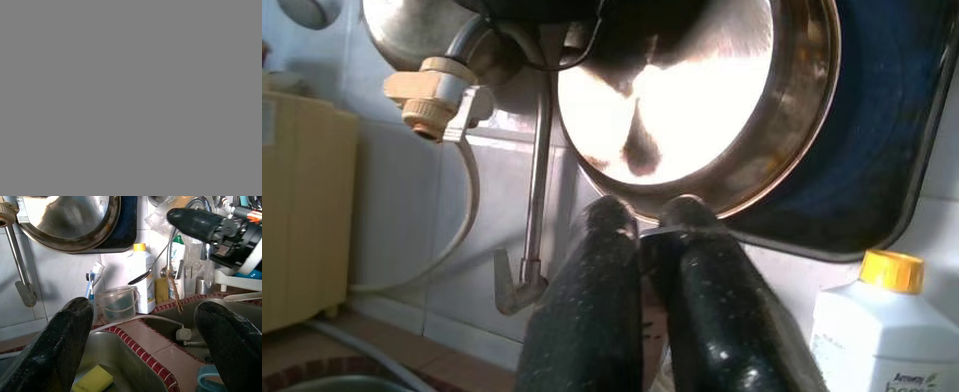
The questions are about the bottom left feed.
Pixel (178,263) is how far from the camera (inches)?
I'd estimate 23.8 in.
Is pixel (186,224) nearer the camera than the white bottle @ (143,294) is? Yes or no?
yes
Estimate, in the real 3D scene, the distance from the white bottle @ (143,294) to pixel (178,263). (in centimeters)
Close to 19.4 cm.
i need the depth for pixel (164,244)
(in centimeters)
Roughly 63.6 cm from the viewpoint.
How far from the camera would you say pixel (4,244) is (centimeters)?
39.5 cm.
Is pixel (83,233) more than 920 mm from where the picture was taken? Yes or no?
no
